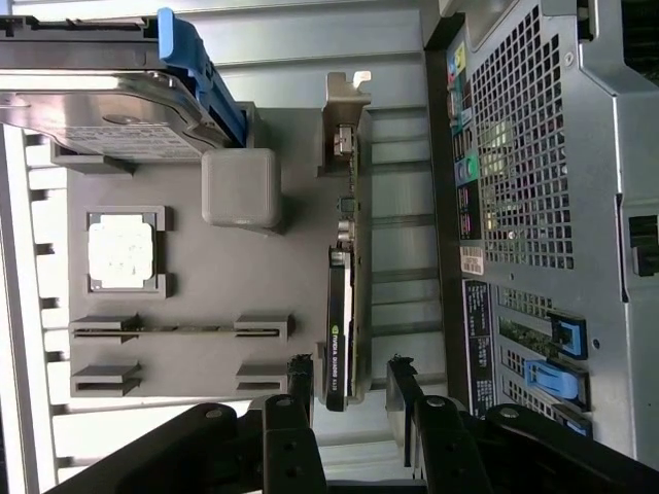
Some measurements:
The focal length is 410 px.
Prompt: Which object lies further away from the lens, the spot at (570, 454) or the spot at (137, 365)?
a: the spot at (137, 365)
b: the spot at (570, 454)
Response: a

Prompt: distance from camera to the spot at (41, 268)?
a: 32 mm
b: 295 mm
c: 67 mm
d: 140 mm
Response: b

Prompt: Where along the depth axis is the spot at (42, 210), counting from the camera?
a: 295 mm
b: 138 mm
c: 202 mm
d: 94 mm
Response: a

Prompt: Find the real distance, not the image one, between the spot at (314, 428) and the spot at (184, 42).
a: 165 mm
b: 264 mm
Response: b

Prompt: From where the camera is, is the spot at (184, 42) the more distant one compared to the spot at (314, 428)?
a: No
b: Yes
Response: a

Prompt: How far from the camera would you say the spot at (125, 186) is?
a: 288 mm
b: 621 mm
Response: a

